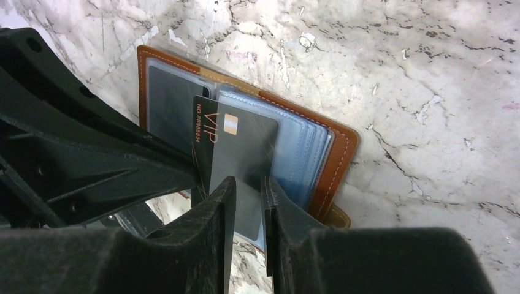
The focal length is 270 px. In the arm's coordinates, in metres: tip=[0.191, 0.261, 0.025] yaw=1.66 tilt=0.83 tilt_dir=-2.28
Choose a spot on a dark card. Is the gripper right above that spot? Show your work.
Dark card: at (245, 140)
Going straight down, the gripper lands at: (256, 178)
Offset right in the image ≈ -0.006 m
Offset up in the image ≈ 0.022 m
Image right, in the arm's axes = (cos(yaw), sin(yaw)) = (cos(1.66), sin(1.66)) = (-0.089, 0.996)
Image up, in the arm's axes = (-sin(yaw), cos(yaw)) = (-0.996, -0.089)
Move = offset right × image right + offset up × image up = -0.006 × (-0.089, 0.996) + 0.022 × (-0.996, -0.089) = (-0.021, -0.008) m
New position = tip + move = (0.191, 0.261) + (-0.021, -0.008) = (0.170, 0.253) m
Length of the move = √((-0.021)² + (-0.008)²) = 0.022 m
Lined up (within 0.02 m)? 0.022 ≥ 0.02, so no
